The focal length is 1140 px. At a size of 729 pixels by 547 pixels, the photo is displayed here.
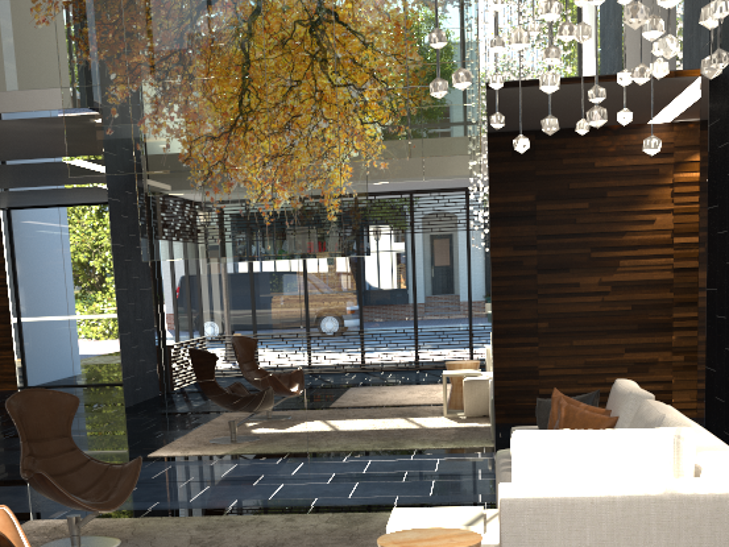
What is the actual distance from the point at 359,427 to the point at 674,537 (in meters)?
4.62

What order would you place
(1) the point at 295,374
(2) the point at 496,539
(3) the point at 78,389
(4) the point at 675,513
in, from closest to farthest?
(4) the point at 675,513 < (2) the point at 496,539 < (1) the point at 295,374 < (3) the point at 78,389

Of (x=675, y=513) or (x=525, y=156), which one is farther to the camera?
(x=525, y=156)

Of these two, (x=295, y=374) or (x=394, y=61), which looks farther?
(x=295, y=374)

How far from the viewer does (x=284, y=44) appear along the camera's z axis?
25.0ft

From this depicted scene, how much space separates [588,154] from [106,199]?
336 inches

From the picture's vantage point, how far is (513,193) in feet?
37.1

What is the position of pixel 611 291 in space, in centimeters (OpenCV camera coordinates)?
(239, 19, 1121)

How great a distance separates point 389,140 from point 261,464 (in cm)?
266

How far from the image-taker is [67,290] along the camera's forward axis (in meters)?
18.1

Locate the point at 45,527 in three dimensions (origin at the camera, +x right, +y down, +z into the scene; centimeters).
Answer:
(-203, 160, 706)

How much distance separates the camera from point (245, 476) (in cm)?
858

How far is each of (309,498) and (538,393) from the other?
414 cm

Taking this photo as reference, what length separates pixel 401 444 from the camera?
8.46m

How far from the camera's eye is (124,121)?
7726 millimetres

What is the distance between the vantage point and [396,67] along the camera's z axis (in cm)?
755

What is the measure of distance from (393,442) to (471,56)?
9.18 feet

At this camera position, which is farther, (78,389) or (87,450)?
(78,389)

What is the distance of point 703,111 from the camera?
8.46 metres

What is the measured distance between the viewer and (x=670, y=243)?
11.1 metres

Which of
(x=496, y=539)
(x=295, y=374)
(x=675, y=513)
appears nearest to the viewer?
(x=675, y=513)

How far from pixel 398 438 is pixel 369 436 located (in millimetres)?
219

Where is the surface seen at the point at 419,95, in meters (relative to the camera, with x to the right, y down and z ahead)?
(0.35, -1.09, 7.53)
